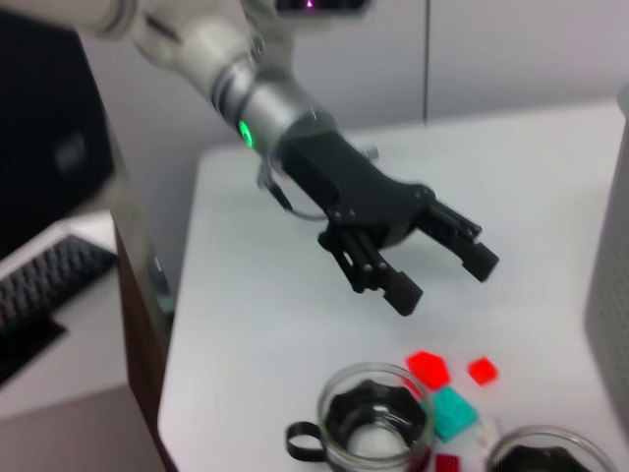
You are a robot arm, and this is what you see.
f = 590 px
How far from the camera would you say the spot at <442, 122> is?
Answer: The spot at <442, 122> sits about 70.5 cm away.
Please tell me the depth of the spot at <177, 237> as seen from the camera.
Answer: Maybe 89.9 cm.
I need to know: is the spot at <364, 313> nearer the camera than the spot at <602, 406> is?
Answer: no
